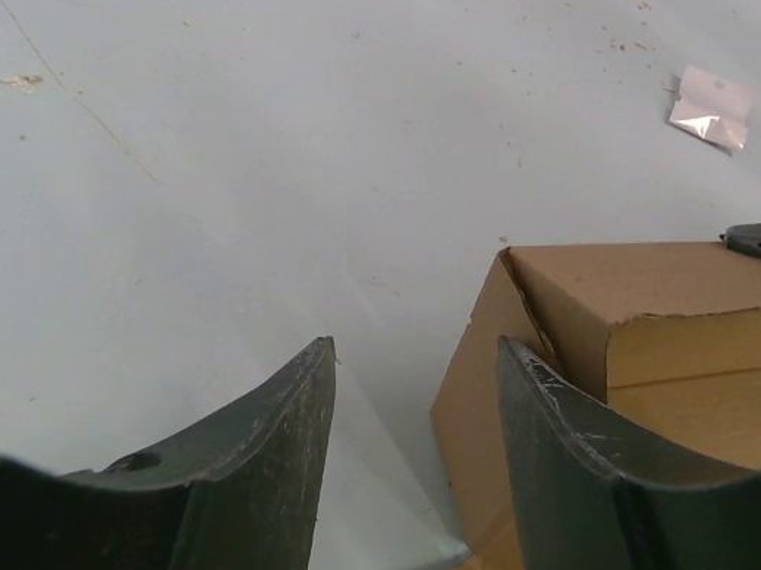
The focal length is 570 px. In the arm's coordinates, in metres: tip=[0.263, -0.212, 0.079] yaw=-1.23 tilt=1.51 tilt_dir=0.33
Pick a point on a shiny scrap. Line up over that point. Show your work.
Shiny scrap: at (711, 110)
Where the gripper would land: (363, 434)
Offset right in the picture ≈ 0.227 m
Offset up in the picture ≈ 0.242 m
Picture right, in the arm's axes = (cos(yaw), sin(yaw)) = (cos(-1.23), sin(-1.23)) = (0.334, -0.942)
Picture up, in the arm's axes = (-sin(yaw), cos(yaw)) = (0.942, 0.334)
Move = offset right × picture right + offset up × picture up = 0.227 × (0.334, -0.942) + 0.242 × (0.942, 0.334) = (0.304, -0.133) m
New position = tip + move = (0.263, -0.212) + (0.304, -0.133) = (0.567, -0.345) m
Distance to move = √(0.304² + (-0.133)²) = 0.332 m
Lined up before moving (within 0.02 m)? 0.332 ≥ 0.02, so no
